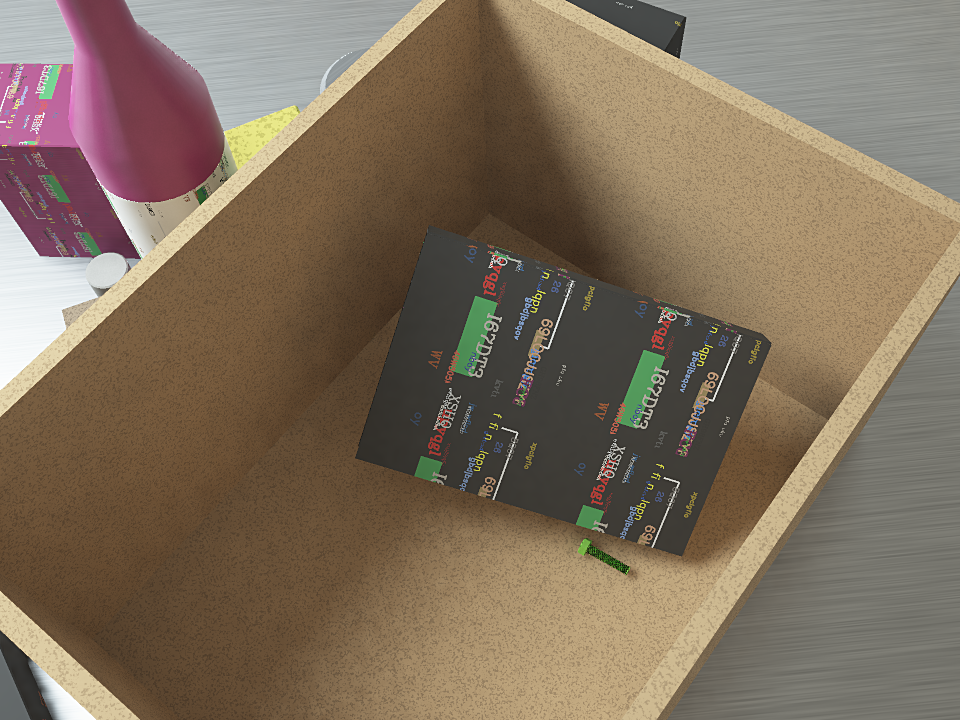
1. Check whether the distance from the camera to the bolt seen at [602, 556] is below 140 cm.
Yes.
2. How far back from the lens is the book seen at [559, 392] (centimetres)? Number only.
60.3
3. what depth is the point at [638, 690] at
Report lengths in centimetres. Number only.
61.1
4. Which lies at the greater depth: the point at [392, 75] or the point at [675, 289]?
point at [675, 289]
